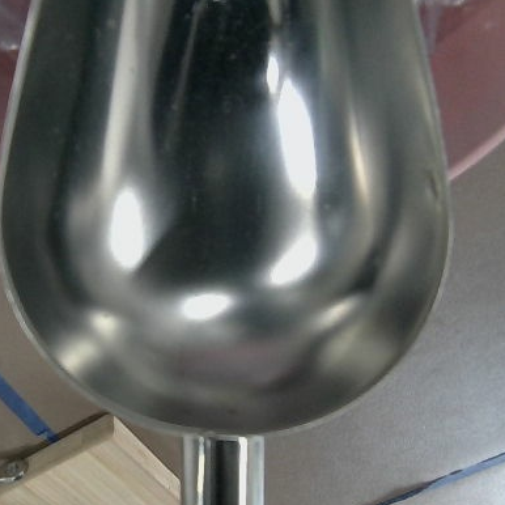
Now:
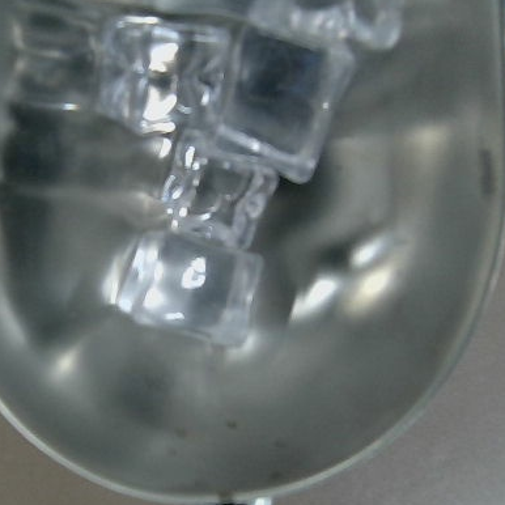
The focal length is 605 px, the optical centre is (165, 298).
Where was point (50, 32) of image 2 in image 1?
out of view
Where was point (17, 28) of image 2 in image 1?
out of view
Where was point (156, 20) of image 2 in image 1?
out of view
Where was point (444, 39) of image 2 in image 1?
out of view
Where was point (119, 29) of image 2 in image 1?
out of view
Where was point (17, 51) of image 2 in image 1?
out of view
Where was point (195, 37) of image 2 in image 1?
out of view
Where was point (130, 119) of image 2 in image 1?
out of view
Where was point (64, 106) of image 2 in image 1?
out of view
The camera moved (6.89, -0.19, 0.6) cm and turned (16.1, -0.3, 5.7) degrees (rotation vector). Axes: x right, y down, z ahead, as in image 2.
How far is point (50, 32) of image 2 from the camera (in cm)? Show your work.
In image 1: out of view, so can't triangulate
Estimated depth ≈ 11.5 cm
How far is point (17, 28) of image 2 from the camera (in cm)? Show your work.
In image 1: out of view, so can't triangulate
Estimated depth ≈ 11.4 cm
